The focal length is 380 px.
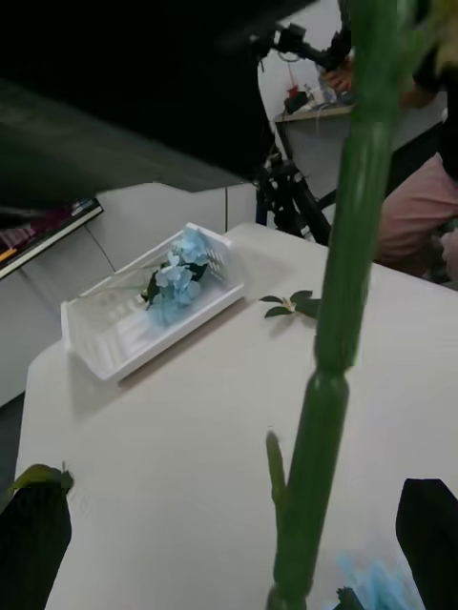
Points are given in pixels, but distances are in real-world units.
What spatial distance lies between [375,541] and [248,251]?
70.4 centimetres

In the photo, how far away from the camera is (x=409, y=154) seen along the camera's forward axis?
2730mm

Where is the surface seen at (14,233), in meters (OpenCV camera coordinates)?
(-1.112, -0.390, 1.978)

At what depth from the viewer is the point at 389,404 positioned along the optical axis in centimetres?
44.0

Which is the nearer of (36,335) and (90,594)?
(90,594)

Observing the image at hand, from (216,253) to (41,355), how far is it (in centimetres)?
56.3

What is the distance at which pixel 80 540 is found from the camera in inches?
18.84

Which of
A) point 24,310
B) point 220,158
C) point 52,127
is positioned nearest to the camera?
point 52,127

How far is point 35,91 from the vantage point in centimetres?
6.5

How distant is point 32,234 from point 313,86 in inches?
77.99

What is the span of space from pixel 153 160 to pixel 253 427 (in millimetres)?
463

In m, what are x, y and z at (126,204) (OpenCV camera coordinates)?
(-0.594, -0.621, 2.278)

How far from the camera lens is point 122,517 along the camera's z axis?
18.86 inches

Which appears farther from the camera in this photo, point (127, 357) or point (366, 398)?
point (127, 357)

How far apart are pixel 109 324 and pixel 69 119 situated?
88.2 cm

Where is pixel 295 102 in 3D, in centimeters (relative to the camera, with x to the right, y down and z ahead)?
(43.6, -125.2, 228.3)

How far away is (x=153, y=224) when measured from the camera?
2379mm

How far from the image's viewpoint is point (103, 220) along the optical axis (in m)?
2.26

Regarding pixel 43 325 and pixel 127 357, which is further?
pixel 43 325

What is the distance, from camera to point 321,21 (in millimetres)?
2244

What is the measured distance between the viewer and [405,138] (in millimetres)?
2719

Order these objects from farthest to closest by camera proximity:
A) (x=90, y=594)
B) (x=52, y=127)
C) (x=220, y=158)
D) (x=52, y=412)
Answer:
(x=52, y=412), (x=90, y=594), (x=220, y=158), (x=52, y=127)

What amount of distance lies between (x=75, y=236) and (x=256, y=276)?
1.75 metres
